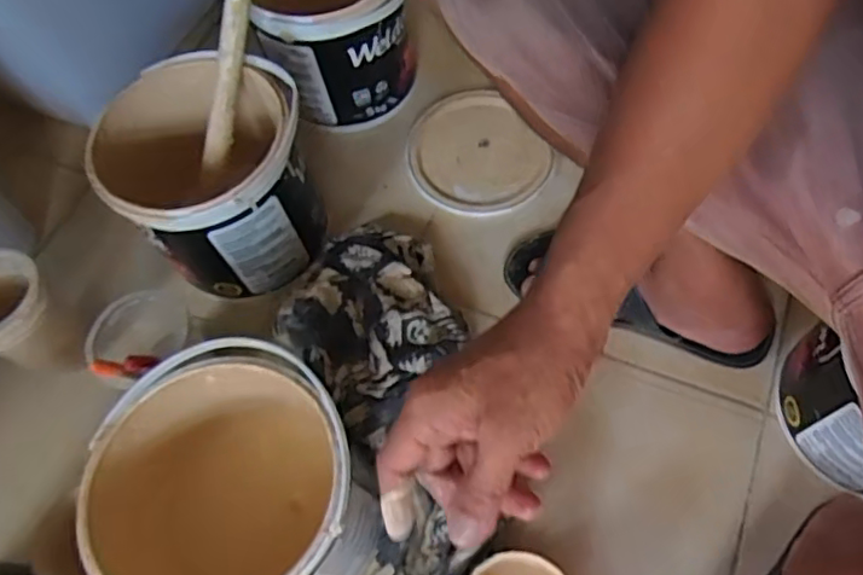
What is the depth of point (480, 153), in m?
0.825
